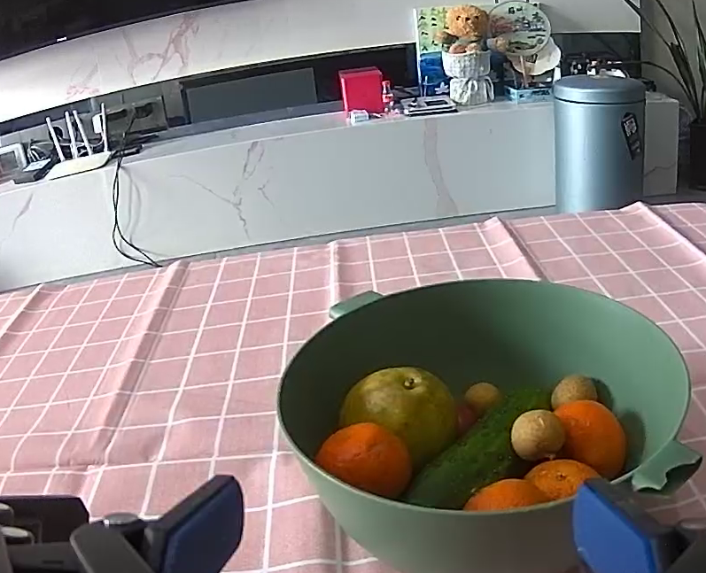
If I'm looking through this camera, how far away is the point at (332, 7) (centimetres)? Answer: 186.9 centimetres
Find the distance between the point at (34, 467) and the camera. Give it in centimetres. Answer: 40.8 centimetres
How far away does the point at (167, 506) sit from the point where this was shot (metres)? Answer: 0.364 metres
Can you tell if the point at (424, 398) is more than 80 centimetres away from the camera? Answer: nope
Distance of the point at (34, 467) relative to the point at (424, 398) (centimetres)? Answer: 27.8 centimetres
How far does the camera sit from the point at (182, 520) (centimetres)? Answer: 10.6 centimetres
